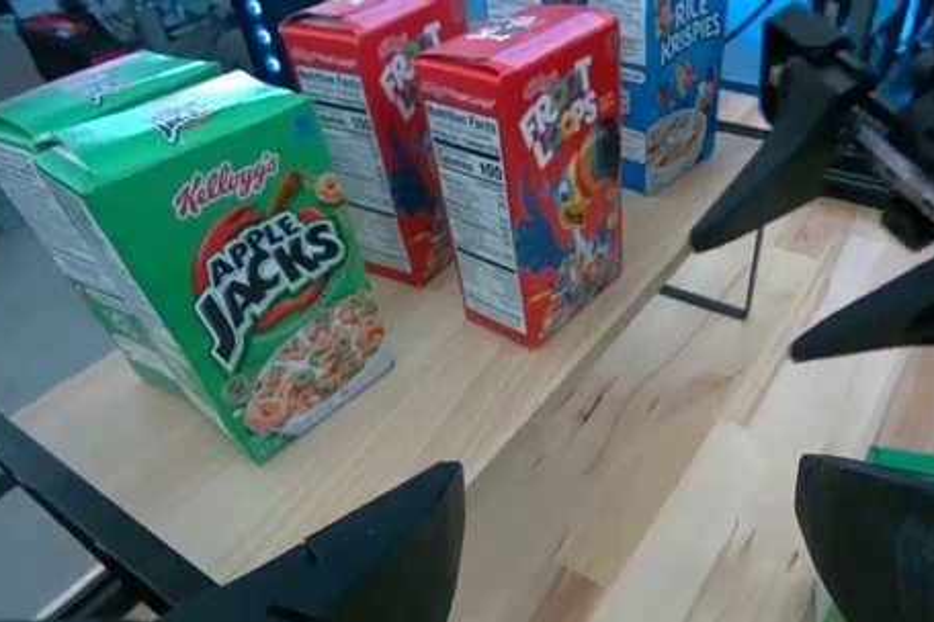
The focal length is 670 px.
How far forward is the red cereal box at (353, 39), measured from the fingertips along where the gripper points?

18.7 cm

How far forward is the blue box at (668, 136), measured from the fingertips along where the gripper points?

30.2 cm

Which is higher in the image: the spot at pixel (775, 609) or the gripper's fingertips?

The gripper's fingertips

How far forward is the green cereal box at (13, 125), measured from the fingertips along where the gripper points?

13.0 cm

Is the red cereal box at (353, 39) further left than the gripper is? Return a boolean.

True

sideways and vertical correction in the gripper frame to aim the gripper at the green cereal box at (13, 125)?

Left by 19.0 cm and up by 5.9 cm

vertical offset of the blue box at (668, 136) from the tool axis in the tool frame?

Up by 5.4 cm

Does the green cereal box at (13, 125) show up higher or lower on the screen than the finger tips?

Higher

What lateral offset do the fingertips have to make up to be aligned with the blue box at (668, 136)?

Right by 4.6 cm

